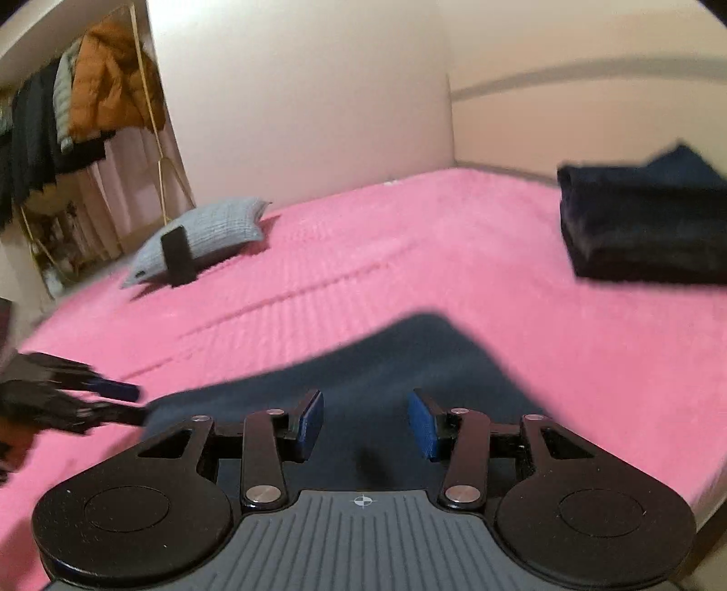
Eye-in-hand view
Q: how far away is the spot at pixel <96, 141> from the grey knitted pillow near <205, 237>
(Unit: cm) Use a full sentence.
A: The real-world distance between the grey knitted pillow near <205, 237> and the spot at pixel <96, 141> is approximately 125.0cm.
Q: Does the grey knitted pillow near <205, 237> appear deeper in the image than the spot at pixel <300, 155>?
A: no
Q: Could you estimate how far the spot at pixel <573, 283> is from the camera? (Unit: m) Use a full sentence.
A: Looking through the camera, the spot at pixel <573, 283> is about 0.368m away.
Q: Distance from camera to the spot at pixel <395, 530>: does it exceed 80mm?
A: no
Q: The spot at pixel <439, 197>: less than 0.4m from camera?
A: no
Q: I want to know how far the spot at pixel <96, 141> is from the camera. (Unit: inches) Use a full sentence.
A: Relative to the camera, the spot at pixel <96, 141> sits at a depth of 46.1in.
